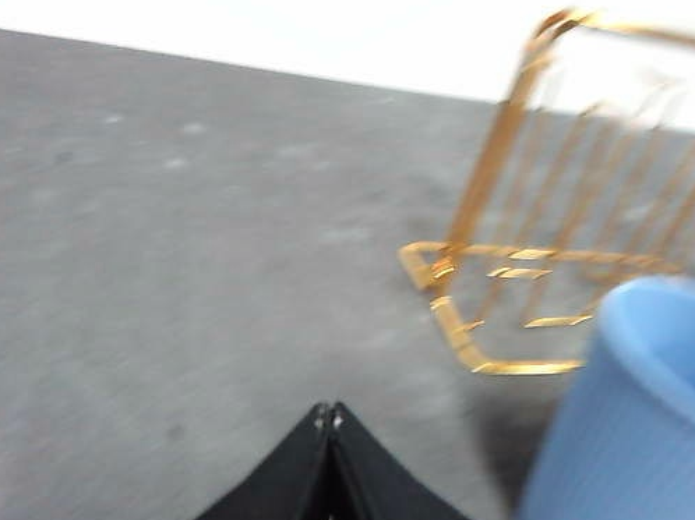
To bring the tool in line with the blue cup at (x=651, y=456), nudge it right.
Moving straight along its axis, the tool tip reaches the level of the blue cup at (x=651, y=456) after 0.054 m.
